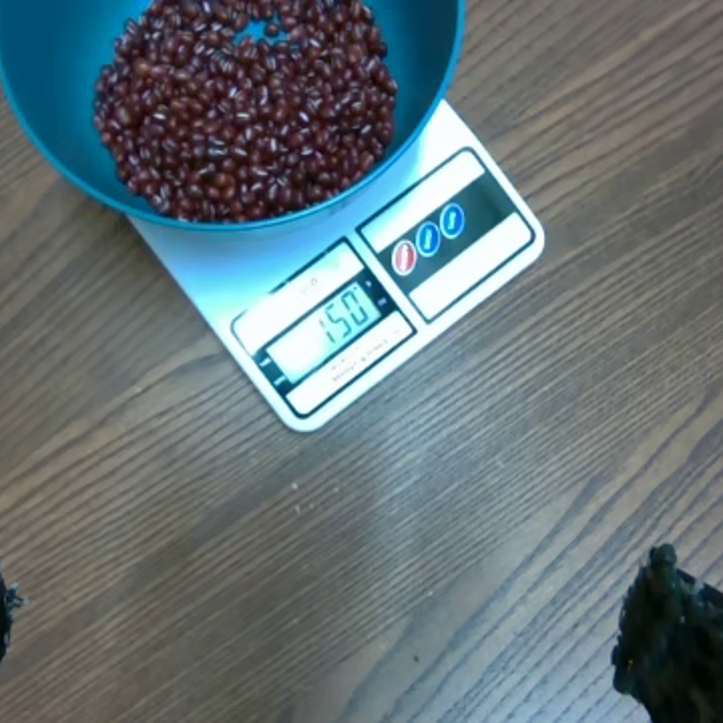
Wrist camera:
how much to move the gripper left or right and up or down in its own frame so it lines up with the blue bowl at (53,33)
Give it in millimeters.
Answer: left by 107 millimeters, then up by 77 millimeters
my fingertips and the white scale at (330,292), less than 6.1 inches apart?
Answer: no
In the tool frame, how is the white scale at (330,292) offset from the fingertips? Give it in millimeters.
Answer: right by 2 millimeters, then down by 30 millimeters, then forward by 213 millimeters
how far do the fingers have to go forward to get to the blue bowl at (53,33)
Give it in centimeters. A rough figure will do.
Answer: approx. 21 centimeters
